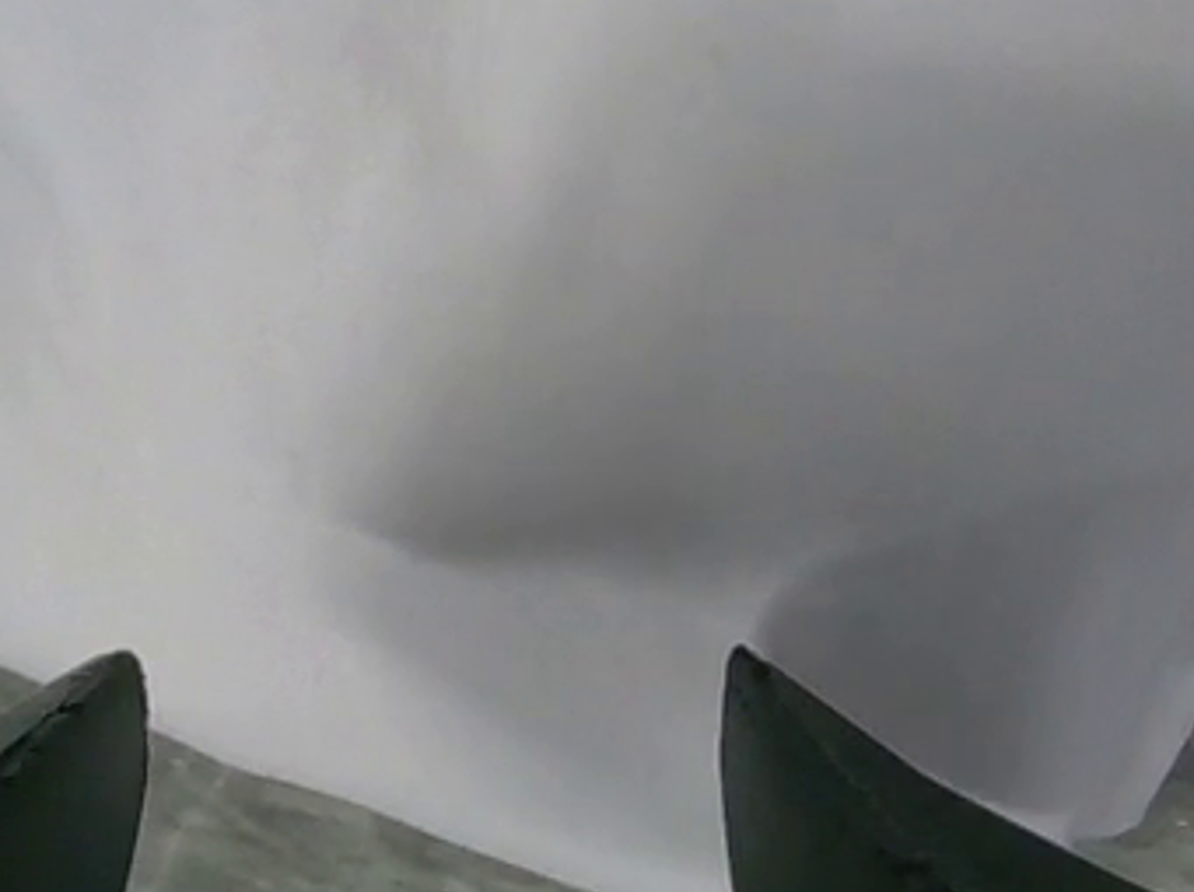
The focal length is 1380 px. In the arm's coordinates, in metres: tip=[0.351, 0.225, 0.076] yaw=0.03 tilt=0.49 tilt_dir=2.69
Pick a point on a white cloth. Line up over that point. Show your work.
White cloth: at (414, 208)
Spot straight below the gripper: (494, 591)
Offset right in the picture ~ -0.010 m
Offset up in the picture ~ 0.046 m
Picture right, in the arm's axes = (cos(yaw), sin(yaw)) = (cos(0.03), sin(0.03)) = (1.000, 0.030)
Picture up, in the arm's axes = (-sin(yaw), cos(yaw)) = (-0.030, 1.000)
Move = offset right * picture right + offset up * picture up = -0.010 * (1.000, 0.030) + 0.046 * (-0.030, 1.000) = (-0.011, 0.046) m
New position = tip + move = (0.351, 0.225) + (-0.011, 0.046) = (0.340, 0.271) m
Distance to move = sqrt((-0.011)**2 + 0.046**2) = 0.047 m
Lined up already (within 0.02 m)? 0.047 >= 0.02, so no
